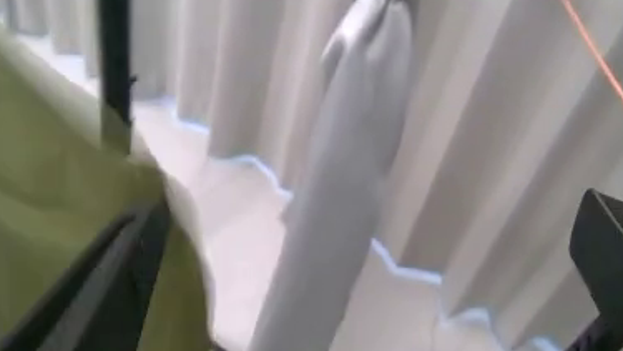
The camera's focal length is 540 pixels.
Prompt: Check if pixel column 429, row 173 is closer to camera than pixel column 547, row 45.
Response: no

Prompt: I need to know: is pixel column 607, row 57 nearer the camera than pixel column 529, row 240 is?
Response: yes

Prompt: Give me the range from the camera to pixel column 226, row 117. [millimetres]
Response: 1516 millimetres

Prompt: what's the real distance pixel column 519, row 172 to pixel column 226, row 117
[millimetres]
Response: 795 millimetres

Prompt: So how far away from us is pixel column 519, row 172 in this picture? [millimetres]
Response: 1108 millimetres

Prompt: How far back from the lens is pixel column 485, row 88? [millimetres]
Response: 1070 millimetres

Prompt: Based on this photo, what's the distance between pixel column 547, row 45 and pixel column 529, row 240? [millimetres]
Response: 423 millimetres

